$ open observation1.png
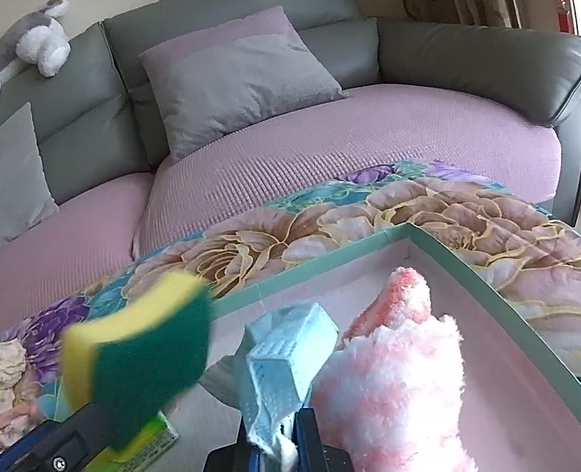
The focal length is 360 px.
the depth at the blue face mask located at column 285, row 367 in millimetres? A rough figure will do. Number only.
96

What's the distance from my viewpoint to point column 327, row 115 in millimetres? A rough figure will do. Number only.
678

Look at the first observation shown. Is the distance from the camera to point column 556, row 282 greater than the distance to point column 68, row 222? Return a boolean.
False

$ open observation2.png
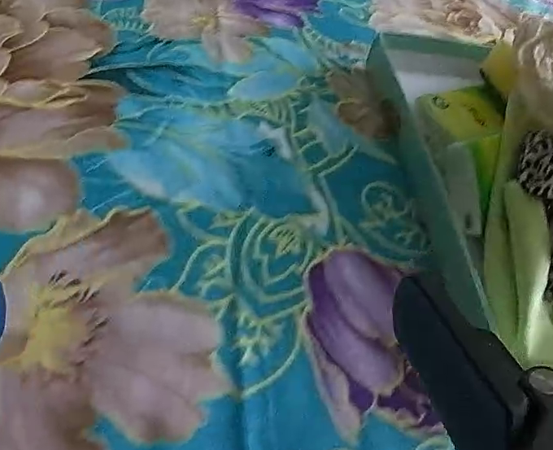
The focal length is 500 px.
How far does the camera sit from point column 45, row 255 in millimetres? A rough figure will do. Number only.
196

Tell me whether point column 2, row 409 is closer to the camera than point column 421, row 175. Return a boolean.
True

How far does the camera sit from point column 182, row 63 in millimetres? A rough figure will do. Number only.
284

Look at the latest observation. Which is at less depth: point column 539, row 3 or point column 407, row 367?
point column 407, row 367

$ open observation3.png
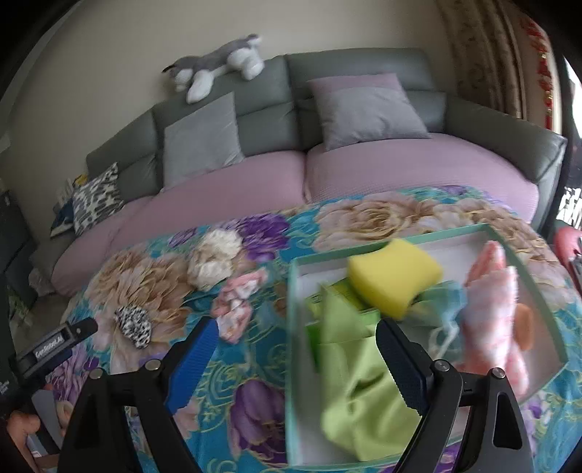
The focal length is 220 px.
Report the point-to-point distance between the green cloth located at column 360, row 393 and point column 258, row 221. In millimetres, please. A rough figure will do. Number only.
354

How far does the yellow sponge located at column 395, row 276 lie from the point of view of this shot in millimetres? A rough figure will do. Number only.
197

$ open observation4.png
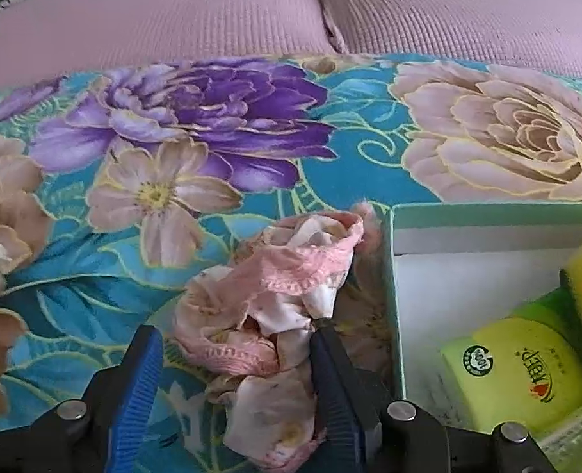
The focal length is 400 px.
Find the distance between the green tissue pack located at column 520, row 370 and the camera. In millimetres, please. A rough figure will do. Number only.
108

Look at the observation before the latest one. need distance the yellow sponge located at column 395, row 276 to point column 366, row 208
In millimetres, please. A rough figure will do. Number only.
215

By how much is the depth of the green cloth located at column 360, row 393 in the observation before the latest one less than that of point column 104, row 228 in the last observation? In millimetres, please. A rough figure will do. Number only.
32

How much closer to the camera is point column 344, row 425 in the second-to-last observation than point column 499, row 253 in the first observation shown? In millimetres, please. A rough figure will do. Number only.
103

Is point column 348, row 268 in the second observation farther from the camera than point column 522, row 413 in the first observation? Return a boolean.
True

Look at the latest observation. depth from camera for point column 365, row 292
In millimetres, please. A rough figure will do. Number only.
157

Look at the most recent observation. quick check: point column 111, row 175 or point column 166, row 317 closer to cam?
point column 166, row 317

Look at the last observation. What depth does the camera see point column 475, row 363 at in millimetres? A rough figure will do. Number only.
112

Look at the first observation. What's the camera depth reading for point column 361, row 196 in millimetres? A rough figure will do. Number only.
380

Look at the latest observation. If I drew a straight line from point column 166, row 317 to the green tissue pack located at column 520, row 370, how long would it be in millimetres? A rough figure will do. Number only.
134

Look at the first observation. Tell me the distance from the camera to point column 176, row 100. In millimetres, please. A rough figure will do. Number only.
752

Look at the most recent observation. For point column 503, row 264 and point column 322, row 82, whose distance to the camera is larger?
point column 322, row 82

